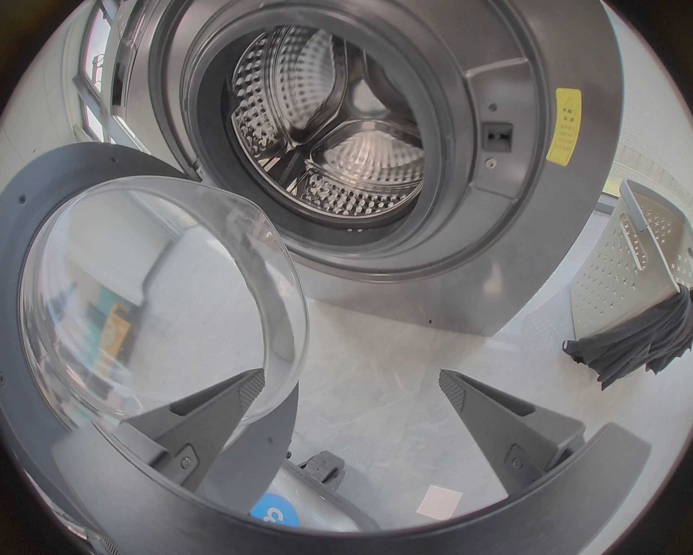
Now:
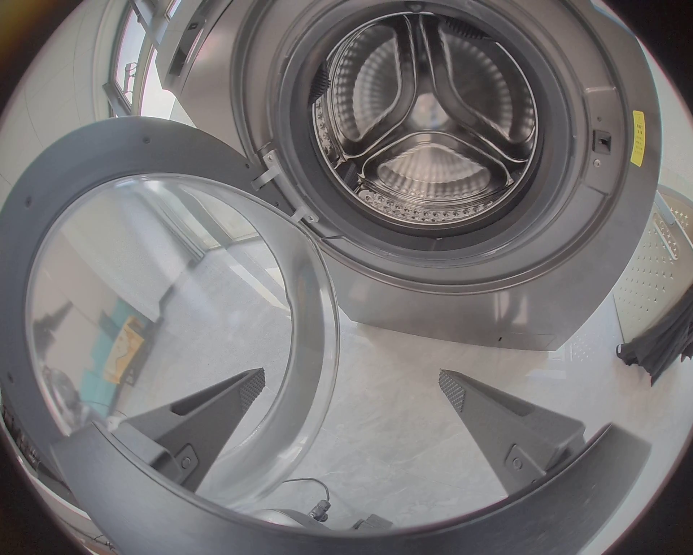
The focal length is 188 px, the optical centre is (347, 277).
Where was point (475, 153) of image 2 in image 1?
[414, 139]
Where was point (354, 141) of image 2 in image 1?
[300, 129]
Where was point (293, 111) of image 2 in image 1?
[207, 136]
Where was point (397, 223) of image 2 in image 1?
[318, 216]
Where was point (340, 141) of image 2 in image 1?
[287, 129]
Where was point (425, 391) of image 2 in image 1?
[365, 362]
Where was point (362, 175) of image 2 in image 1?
[310, 160]
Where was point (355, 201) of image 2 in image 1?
[283, 198]
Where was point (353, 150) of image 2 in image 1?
[300, 137]
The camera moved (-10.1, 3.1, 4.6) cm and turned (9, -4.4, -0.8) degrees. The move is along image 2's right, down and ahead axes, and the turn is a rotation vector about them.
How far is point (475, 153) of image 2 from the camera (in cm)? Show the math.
Match in image 1: (414, 139)
Lens distortion: too large to triangulate
Depth by eye ≈ 31.9 cm
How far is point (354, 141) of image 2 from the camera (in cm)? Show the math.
Match in image 1: (300, 129)
Lens distortion: too large to triangulate
Depth by eye ≈ 42.5 cm
